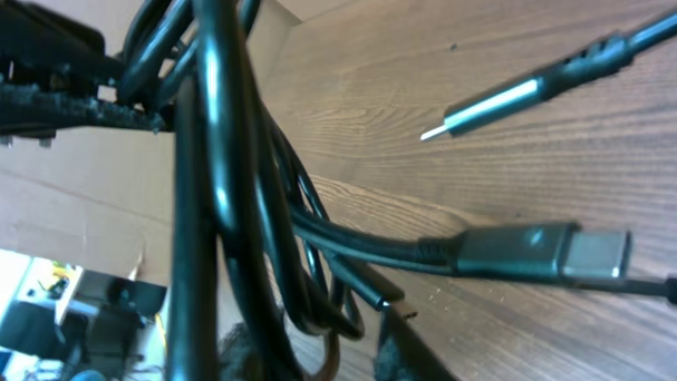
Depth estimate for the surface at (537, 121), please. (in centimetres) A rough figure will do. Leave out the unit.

35

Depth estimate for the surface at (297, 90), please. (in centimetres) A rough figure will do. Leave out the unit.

80

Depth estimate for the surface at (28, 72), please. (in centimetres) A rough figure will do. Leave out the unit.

9

